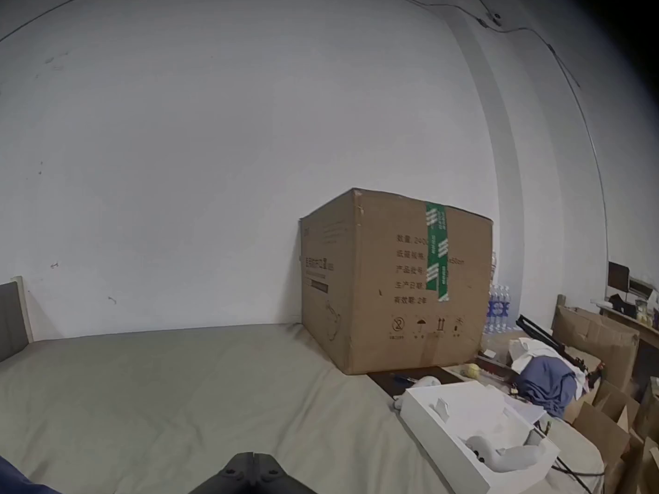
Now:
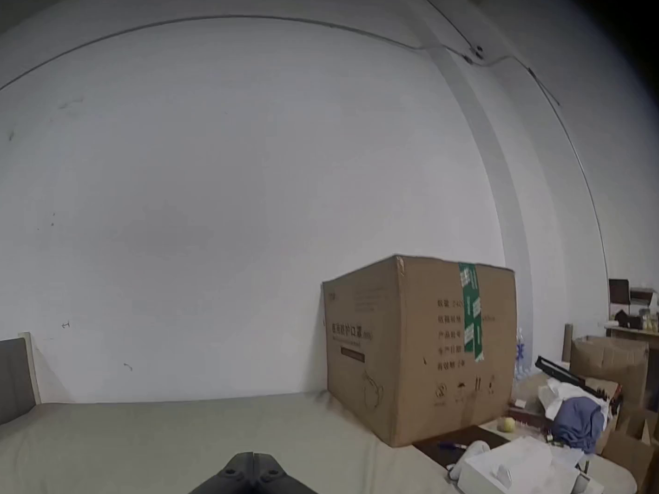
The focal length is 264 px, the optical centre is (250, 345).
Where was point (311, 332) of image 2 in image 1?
[287, 266]
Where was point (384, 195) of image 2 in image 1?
[369, 138]
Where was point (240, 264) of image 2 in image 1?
[218, 200]
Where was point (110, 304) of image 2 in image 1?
[95, 242]
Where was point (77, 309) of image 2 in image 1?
[64, 249]
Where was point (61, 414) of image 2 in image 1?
[51, 348]
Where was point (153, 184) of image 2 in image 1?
[135, 127]
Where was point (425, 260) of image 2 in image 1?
[384, 195]
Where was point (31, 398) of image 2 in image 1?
[24, 337]
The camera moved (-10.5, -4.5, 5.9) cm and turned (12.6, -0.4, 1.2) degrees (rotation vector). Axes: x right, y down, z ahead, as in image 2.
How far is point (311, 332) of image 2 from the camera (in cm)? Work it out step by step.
Same point in image 1: (287, 266)
Lens distortion: small
Without the rotation = (287, 266) rotated by (-12.6, 0.4, -1.2) degrees = (286, 325)
Shift in x = 286 - 311 = -25 px
Pixels from centre = 286 - 250 = 36 px
Depth = (focal length × move right - pixels from centre × move ahead) / shift = (264 × (-10.5) - 36 × 5.9) / (-25) = (-2772 - 212.4) / (-25) = -2984.4 / (-25) = 119.4 cm
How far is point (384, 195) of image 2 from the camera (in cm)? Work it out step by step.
Same point in image 1: (369, 138)
Lens distortion: too large to triangulate
Depth by eye ≈ 112.7 cm
